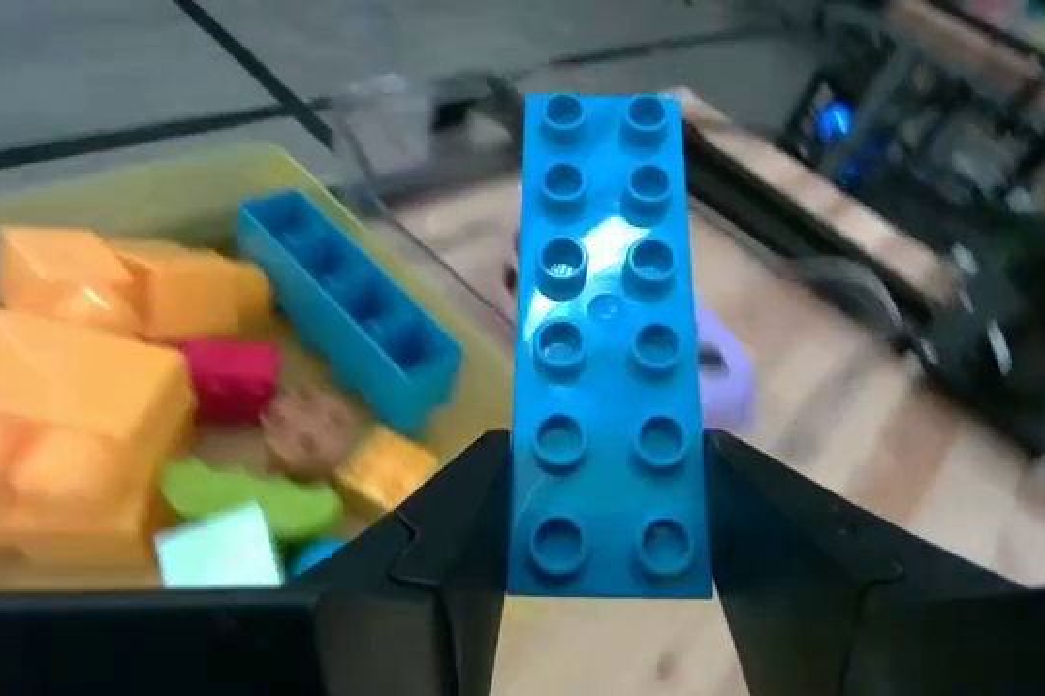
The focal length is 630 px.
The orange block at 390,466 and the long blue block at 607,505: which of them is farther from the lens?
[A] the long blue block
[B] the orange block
[B]
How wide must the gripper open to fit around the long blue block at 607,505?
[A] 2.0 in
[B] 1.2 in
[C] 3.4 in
[B]
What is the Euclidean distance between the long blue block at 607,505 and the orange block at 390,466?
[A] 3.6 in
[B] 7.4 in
[B]
